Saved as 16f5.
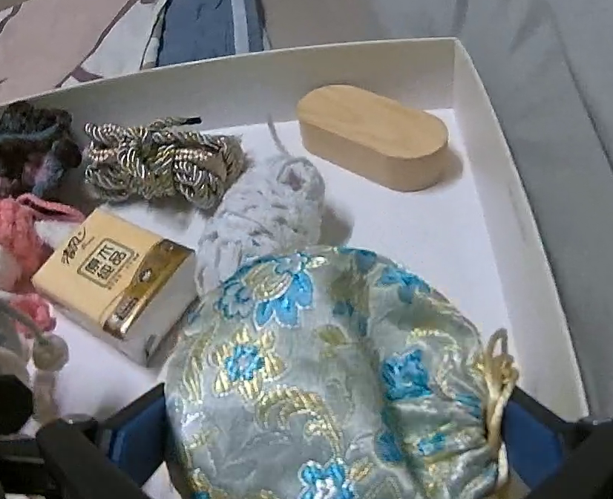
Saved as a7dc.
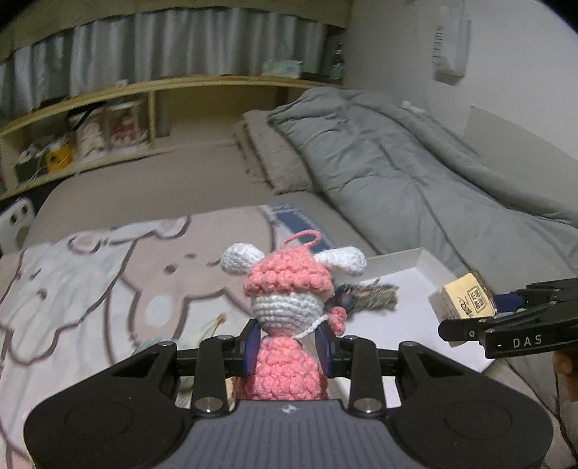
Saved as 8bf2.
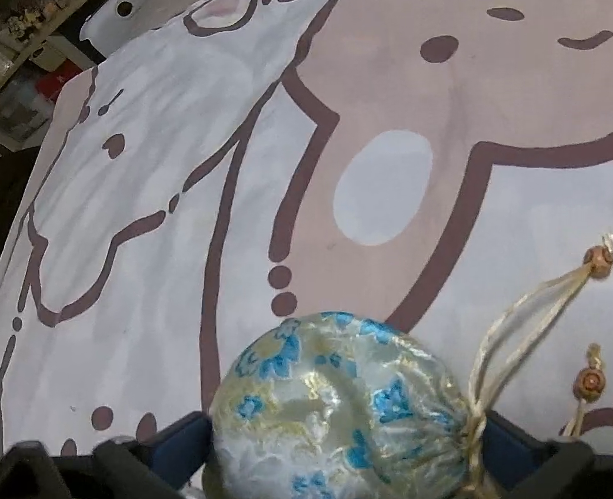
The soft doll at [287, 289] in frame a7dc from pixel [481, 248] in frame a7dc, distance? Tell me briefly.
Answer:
roughly 48.4 cm
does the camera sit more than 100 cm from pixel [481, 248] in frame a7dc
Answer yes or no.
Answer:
no
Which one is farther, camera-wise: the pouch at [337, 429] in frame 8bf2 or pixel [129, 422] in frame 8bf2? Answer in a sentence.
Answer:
The more distant is pixel [129, 422] in frame 8bf2.
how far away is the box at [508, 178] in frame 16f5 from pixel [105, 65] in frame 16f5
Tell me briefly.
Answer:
Approximately 33.1 cm.
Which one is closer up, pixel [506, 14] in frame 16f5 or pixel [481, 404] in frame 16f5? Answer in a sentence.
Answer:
Pixel [481, 404] in frame 16f5 is closest.
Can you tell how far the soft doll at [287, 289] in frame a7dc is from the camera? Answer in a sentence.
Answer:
It's about 14.3 cm away.
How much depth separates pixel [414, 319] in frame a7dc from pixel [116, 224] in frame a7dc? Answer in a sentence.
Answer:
I'd say 12.8 cm.
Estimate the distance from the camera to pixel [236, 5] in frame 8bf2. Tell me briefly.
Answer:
Depth: 36.3 cm.
